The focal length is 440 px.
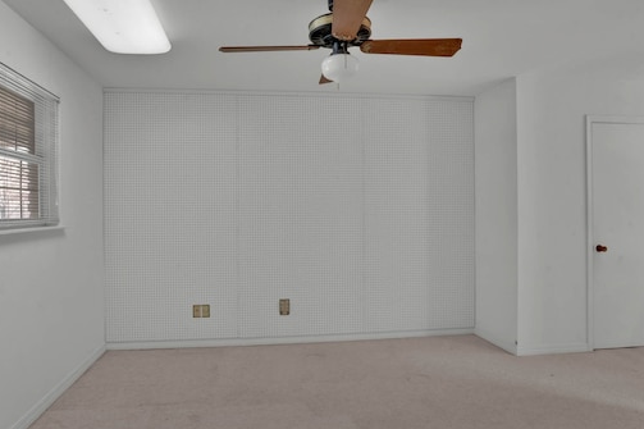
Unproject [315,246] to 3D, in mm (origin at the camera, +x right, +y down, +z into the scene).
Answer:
(-63, 295, 4103)

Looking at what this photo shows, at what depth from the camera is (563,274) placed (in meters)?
3.84

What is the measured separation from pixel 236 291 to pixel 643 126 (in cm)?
384

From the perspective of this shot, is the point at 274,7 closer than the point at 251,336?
Yes

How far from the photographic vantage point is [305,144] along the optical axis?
4.07 meters

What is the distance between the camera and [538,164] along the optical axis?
149 inches

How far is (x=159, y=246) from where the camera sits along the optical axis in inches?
152

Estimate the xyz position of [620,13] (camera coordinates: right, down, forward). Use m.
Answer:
(1.66, -1.12, 2.56)

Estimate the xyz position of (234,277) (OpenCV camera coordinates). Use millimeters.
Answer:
(-790, 566, 3975)

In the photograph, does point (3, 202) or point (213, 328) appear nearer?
point (3, 202)

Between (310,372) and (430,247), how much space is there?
1707mm

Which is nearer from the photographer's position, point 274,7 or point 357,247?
point 274,7

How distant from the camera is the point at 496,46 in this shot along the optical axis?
3.02m

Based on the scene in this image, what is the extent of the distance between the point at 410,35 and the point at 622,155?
95.1 inches

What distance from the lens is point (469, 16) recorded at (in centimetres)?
254

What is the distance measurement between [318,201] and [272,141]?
27.3 inches

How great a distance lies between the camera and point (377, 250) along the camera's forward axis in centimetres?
421

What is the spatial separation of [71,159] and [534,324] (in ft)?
12.6

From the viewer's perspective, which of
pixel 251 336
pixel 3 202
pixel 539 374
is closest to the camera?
pixel 3 202

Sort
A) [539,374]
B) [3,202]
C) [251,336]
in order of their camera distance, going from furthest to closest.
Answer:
1. [251,336]
2. [539,374]
3. [3,202]

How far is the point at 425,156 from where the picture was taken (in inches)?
168

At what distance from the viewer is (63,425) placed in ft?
8.15

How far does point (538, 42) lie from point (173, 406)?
10.9ft
